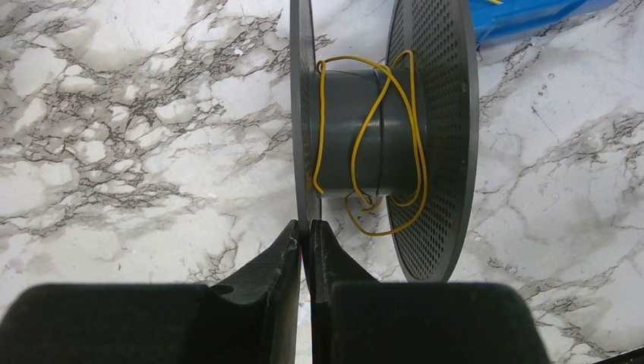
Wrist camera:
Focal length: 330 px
**Question:** Relative to the hand, does the blue bin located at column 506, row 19 fall on the left or right?
**Answer:** Right.

**Question:** Forward gap along the gripper's axis between gripper tips and the blue bin? Roughly is fine. Say it as you would aloud.
**Answer:** Eighteen centimetres.

**Question:** On which side, left or right, of the fingers is the spool located at column 430, row 28?
**Answer:** Right.

**Question:** Say the depth of the spool located at column 430, row 28. Roughly is fine. Say it as you would aloud.
**Answer:** Sixteen centimetres.

